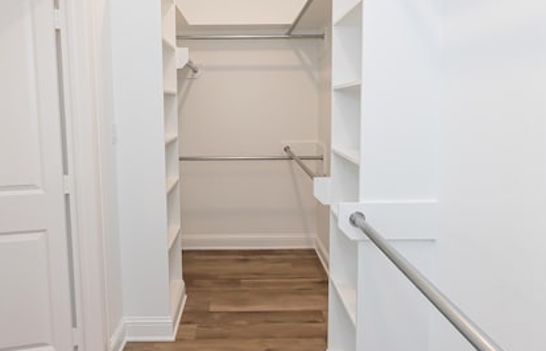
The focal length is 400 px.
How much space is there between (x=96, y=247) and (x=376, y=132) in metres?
1.48

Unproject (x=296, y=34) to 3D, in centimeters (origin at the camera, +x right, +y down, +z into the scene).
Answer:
(21, -134, 371)

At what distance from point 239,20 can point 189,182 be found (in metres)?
1.64

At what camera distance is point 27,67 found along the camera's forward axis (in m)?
1.74

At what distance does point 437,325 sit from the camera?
5.11 feet

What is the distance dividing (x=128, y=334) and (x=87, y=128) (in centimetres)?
134

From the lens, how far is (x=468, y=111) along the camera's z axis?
133 centimetres

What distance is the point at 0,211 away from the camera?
178cm

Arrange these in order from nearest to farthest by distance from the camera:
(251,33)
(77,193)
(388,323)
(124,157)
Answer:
(388,323) → (77,193) → (124,157) → (251,33)

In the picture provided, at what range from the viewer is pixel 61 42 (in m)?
1.78

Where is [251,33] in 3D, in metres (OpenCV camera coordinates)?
(-0.22, -1.36, 3.70)

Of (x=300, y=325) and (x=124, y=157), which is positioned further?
(x=300, y=325)

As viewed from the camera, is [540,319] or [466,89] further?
[466,89]

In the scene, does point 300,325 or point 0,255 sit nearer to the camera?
point 0,255

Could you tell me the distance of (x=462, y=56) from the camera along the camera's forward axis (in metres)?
1.35

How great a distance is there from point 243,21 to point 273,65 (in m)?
0.51

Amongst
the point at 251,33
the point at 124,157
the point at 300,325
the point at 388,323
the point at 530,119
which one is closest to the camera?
the point at 530,119

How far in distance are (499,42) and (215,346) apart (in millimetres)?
2133

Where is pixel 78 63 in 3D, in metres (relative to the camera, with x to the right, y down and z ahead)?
(-0.93, -0.53, 1.81)

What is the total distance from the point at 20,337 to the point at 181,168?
7.25 ft

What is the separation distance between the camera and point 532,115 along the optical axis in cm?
104

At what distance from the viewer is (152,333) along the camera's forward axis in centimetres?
247

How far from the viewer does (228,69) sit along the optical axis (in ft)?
12.5
